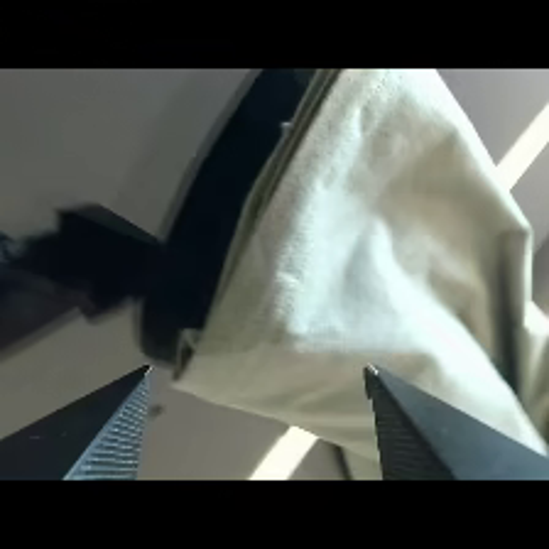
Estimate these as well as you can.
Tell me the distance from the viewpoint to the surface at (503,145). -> 11.0 in
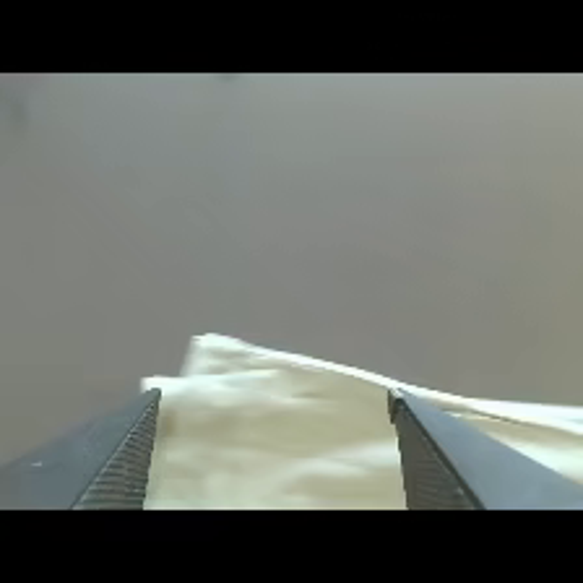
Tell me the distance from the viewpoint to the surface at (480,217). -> 15.2 in
